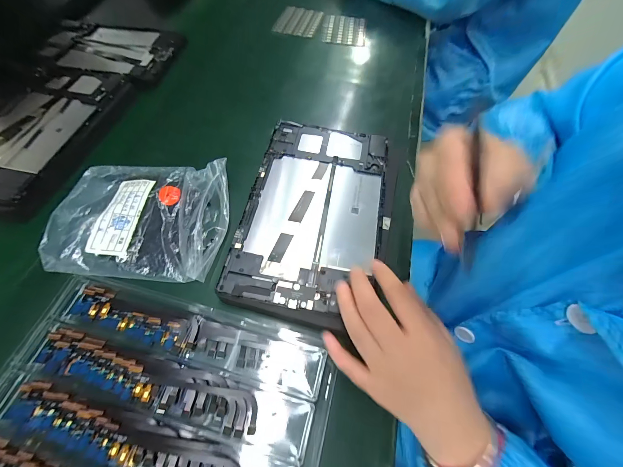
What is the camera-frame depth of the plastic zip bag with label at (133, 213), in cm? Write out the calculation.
Edges: (44, 230), (229, 218)
Physical size across the view ≈ 19.9 cm
Size in the image = √((229 − 44)² + (230 − 218)²) = 185 px
Focal length ≈ 280 px
Depth = focal length × physical size ÷ size in the image = 280 × 19.9 ÷ 185 = 30.1 cm
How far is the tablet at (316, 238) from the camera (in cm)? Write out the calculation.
Edges: (349, 132), (283, 320)
Physical size across the view ≈ 21.8 cm
Size in the image = √((349 − 283)² + (320 − 132)²) = 199 px
Depth = focal length × physical size ÷ size in the image = 280 × 21.8 ÷ 199 = 30.7 cm
